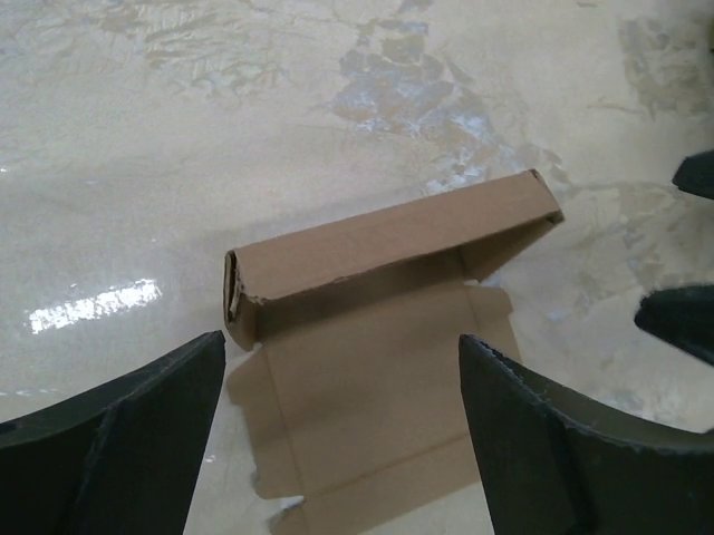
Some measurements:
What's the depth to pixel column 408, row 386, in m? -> Roughly 0.242 m.
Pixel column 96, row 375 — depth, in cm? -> Roughly 20.5 cm.
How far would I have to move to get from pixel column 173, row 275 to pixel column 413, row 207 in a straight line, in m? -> Roughly 0.129 m.
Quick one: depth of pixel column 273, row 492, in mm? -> Roughly 217 mm.
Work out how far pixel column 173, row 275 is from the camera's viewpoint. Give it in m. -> Roughly 0.219 m.
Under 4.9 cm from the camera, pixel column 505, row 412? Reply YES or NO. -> NO.
